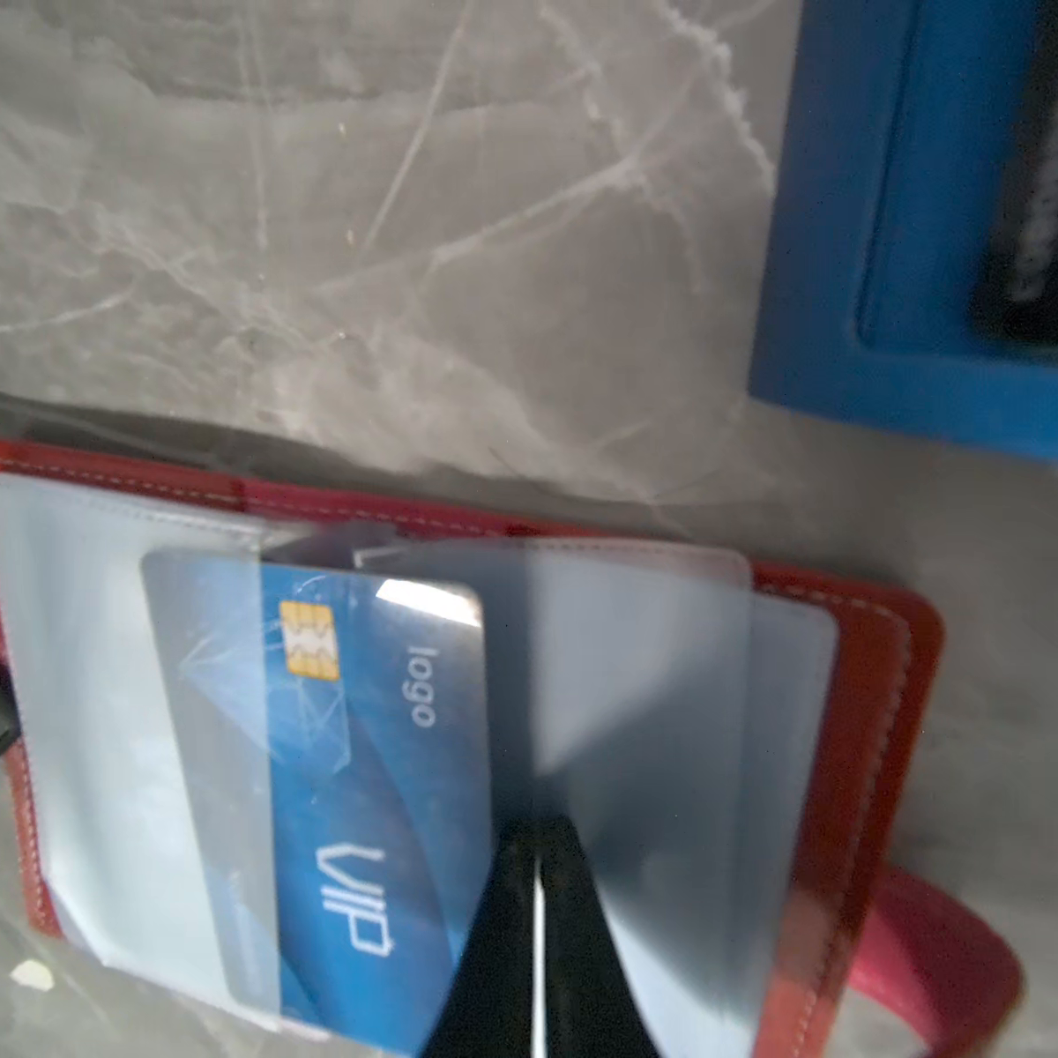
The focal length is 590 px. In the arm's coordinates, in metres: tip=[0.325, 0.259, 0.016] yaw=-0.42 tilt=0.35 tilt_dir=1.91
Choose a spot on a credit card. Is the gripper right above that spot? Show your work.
Credit card: at (380, 779)
Going straight down, the gripper lands at: (527, 828)
Error right in the picture ≈ -0.021 m
Error up in the picture ≈ 0.013 m
Picture right, in the arm's axes = (cos(yaw), sin(yaw)) = (cos(-0.42), sin(-0.42)) = (0.913, -0.408)
Picture up, in the arm's axes = (-sin(yaw), cos(yaw)) = (0.408, 0.913)
Move = error right * picture right + error up * picture up = -0.021 * (0.913, -0.408) + 0.013 * (0.408, 0.913) = (-0.014, 0.020) m
New position = tip + move = (0.325, 0.259) + (-0.014, 0.020) = (0.311, 0.279) m
Distance to move = sqrt((-0.014)^2 + 0.020^2) = 0.024 m
Lined up (within 0.02 m)? 0.024 >= 0.02, so no
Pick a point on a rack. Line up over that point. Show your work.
Rack: at (830, 274)
Going straight down, the gripper lands at: (527, 828)
Error right in the picture ≈ 0.033 m
Error up in the picture ≈ 0.080 m
Picture right, in the arm's axes = (cos(yaw), sin(yaw)) = (cos(-0.42), sin(-0.42)) = (0.913, -0.408)
Picture up, in the arm's axes = (-sin(yaw), cos(yaw)) = (0.408, 0.913)
Move = error right * picture right + error up * picture up = 0.033 * (0.913, -0.408) + 0.080 * (0.408, 0.913) = (0.063, 0.060) m
New position = tip + move = (0.325, 0.259) + (0.063, 0.060) = (0.388, 0.319) m
Distance to move = sqrt(0.063^2 + 0.060^2) = 0.087 m
Lined up before moving (within 0.02 m)? 0.087 >= 0.02, so no
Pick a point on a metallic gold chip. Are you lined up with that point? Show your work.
Metallic gold chip: at (309, 643)
Going straight down, the gripper lands at: (527, 828)
Error right in the picture ≈ -0.031 m
Error up in the picture ≈ 0.033 m
Picture right, in the arm's axes = (cos(yaw), sin(yaw)) = (cos(-0.42), sin(-0.42)) = (0.913, -0.408)
Picture up, in the arm's axes = (-sin(yaw), cos(yaw)) = (0.408, 0.913)
Move = error right * picture right + error up * picture up = -0.031 * (0.913, -0.408) + 0.033 * (0.408, 0.913) = (-0.015, 0.043) m
New position = tip + move = (0.325, 0.259) + (-0.015, 0.043) = (0.310, 0.302) m
Distance to move = sqrt((-0.015)^2 + 0.043^2) = 0.046 m
Lined up (within 0.02 m)? 0.046 >= 0.02, so no
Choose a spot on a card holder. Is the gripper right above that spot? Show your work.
Card holder: at (882, 732)
Going straight down, the gripper lands at: (527, 828)
Error right in the picture ≈ 0.050 m
Error up in the picture ≈ 0.026 m
Picture right, in the arm's axes = (cos(yaw), sin(yaw)) = (cos(-0.42), sin(-0.42)) = (0.913, -0.408)
Picture up, in the arm's axes = (-sin(yaw), cos(yaw)) = (0.408, 0.913)
Move = error right * picture right + error up * picture up = 0.050 * (0.913, -0.408) + 0.026 * (0.408, 0.913) = (0.056, 0.003) m
New position = tip + move = (0.325, 0.259) + (0.056, 0.003) = (0.381, 0.262) m
Distance to move = sqrt(0.056^2 + 0.003^2) = 0.056 m
Lined up (within 0.02 m)? 0.056 >= 0.02, so no
